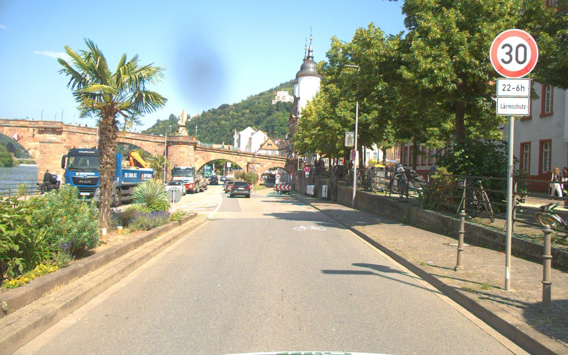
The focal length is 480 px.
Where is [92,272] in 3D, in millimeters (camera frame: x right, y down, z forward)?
(-2773, 1311, 6753)

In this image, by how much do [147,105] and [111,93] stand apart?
1038mm

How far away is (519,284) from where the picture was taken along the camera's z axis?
20.8 feet

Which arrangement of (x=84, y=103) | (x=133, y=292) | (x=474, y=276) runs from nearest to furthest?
(x=133, y=292), (x=474, y=276), (x=84, y=103)

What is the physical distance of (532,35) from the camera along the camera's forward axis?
602 centimetres

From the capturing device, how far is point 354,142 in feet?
82.6

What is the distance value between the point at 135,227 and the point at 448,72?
8.54 metres

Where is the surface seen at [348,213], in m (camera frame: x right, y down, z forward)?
(2.61, 1.61, 20.93)

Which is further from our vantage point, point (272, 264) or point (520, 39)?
point (272, 264)

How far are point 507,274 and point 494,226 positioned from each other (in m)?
3.88

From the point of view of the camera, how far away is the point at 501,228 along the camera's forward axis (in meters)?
10.4

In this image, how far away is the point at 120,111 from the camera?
10.2 metres

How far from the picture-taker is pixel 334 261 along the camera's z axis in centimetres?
887

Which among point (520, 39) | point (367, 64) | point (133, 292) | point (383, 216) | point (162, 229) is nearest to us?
point (520, 39)

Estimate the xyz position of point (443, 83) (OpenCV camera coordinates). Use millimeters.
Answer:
(3948, -2200, 12139)

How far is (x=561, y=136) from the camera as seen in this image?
1192 inches

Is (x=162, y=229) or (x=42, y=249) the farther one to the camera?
(x=162, y=229)

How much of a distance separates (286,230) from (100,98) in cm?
625

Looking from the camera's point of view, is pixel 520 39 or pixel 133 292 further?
pixel 133 292

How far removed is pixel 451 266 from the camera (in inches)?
300

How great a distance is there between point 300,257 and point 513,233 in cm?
432

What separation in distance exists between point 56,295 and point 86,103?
16.4 feet

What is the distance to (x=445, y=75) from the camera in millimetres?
12039
